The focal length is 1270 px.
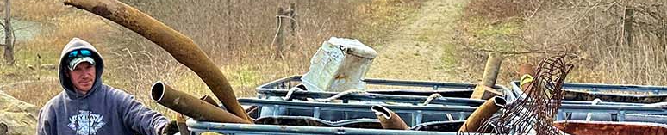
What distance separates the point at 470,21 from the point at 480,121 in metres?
31.0

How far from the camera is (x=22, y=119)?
9.42 m

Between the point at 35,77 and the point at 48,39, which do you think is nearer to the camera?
the point at 35,77

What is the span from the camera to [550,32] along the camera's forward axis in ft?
81.5

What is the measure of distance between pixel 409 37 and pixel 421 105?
26479mm

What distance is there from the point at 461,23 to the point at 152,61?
16.9m

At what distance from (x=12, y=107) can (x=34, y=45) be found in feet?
63.3

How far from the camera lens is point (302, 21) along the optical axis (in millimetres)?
28803

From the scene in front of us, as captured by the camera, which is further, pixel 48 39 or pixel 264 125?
pixel 48 39

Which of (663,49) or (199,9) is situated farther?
(199,9)

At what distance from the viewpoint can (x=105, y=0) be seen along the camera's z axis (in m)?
3.91

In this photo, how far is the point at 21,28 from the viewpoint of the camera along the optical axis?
31479mm

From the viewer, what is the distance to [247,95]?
16584 millimetres

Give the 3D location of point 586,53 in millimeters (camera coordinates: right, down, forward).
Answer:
(4170, -225, 22101)

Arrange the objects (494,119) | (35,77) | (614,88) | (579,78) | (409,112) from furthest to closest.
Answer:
(35,77) → (579,78) → (614,88) → (409,112) → (494,119)

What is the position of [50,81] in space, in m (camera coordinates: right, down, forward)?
(-4.66, 0.22, 20.70)

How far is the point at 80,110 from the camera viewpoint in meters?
5.64

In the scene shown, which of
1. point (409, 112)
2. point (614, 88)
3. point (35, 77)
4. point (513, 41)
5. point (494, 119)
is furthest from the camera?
point (513, 41)

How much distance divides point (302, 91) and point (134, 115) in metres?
1.25

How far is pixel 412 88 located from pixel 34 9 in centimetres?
2709

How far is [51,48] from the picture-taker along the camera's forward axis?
2823 centimetres

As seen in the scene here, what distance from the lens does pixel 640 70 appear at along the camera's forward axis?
18488mm

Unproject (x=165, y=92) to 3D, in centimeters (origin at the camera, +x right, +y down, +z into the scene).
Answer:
(-58, 9, 438)
